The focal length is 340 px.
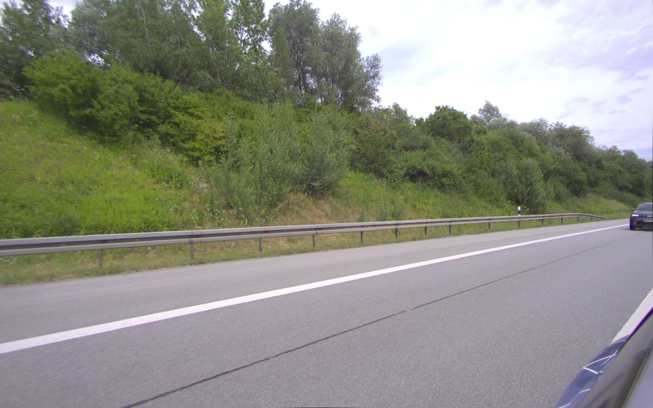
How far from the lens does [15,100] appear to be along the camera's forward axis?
57.4ft

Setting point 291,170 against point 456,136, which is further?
point 456,136

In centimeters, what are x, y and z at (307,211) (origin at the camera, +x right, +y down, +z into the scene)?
(-74, 54, 1677)

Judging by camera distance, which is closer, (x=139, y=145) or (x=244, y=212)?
(x=244, y=212)

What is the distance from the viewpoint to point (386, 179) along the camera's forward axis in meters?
24.1

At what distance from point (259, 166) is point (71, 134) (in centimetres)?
838

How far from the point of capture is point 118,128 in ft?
52.6

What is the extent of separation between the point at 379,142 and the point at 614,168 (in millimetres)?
71673

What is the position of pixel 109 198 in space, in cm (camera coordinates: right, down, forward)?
(-724, -4, 1149)

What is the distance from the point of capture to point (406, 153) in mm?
25969

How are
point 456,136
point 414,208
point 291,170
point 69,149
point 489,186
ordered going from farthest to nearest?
point 456,136
point 489,186
point 414,208
point 291,170
point 69,149

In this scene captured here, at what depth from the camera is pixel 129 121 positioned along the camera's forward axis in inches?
646

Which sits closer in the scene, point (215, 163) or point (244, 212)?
point (244, 212)

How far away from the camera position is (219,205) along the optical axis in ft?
45.2

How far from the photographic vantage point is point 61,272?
689cm

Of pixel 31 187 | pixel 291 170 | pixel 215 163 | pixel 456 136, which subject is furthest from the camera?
pixel 456 136

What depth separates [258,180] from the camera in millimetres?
13749

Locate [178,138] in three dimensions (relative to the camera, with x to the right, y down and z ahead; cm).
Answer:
(-712, -295, 1671)

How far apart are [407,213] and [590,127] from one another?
7362 cm

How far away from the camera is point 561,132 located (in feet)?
231

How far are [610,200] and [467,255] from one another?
205 feet

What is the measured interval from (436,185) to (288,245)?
17937 mm

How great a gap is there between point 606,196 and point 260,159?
6481 cm
